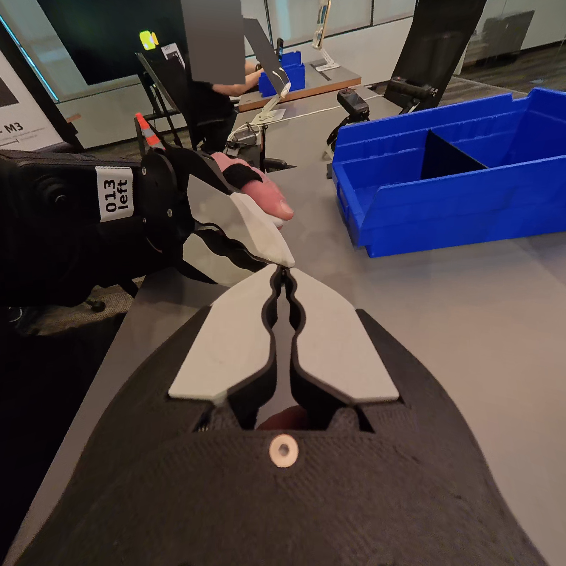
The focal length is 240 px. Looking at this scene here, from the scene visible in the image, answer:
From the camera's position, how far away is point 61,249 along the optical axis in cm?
28.4

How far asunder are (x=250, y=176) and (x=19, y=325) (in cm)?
197.6

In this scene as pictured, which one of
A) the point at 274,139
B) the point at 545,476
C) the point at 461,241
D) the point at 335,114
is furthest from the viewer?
the point at 335,114

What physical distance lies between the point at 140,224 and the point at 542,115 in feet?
1.85

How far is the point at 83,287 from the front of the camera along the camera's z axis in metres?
0.33

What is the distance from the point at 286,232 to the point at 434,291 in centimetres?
22.2

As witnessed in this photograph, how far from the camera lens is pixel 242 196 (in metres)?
0.15

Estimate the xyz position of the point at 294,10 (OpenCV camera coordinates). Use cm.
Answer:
(18.3, -397.7, 349.3)

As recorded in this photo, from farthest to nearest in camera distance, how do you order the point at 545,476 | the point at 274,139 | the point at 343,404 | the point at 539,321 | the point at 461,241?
the point at 274,139, the point at 461,241, the point at 539,321, the point at 545,476, the point at 343,404

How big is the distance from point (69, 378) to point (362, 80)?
17.526 feet

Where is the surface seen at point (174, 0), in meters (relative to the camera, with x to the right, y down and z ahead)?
(-1.131, -2.954, 2.510)

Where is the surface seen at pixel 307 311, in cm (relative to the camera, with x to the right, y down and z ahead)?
(1.0, 1.1, 9.4)

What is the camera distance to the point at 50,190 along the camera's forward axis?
0.14 m

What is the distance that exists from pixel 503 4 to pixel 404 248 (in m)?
5.53

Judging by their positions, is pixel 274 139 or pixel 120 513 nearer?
pixel 120 513

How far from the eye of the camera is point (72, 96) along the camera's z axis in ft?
12.94

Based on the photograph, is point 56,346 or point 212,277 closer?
point 212,277

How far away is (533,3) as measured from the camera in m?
3.22

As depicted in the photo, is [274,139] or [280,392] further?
[274,139]

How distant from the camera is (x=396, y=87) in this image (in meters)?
0.66

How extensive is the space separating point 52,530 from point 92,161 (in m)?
0.20

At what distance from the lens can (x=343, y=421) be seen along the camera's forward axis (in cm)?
5.8

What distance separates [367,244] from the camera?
0.30 metres
